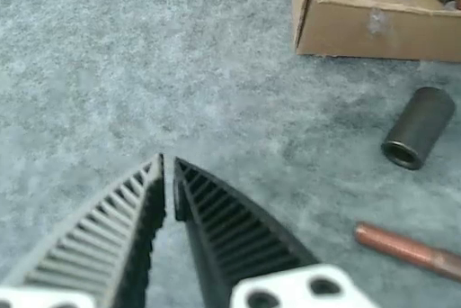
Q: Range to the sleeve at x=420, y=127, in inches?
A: 6.4
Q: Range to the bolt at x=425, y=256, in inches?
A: 5.8
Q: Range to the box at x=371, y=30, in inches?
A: 6.7
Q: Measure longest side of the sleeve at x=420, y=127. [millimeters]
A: 37
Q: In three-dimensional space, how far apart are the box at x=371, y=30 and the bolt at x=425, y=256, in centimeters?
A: 8.9
